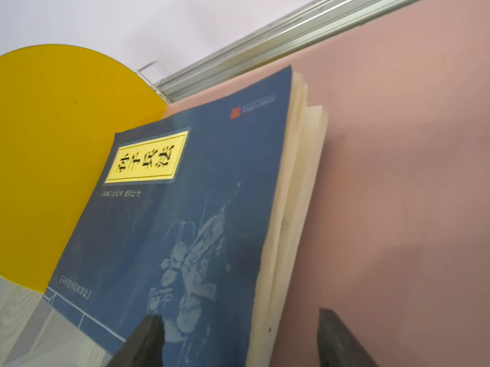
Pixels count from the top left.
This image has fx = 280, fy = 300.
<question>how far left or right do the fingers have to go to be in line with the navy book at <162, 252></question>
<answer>Maybe 3.7 centimeters left.</answer>
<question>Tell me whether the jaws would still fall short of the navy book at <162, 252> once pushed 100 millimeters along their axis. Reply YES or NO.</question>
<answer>NO</answer>
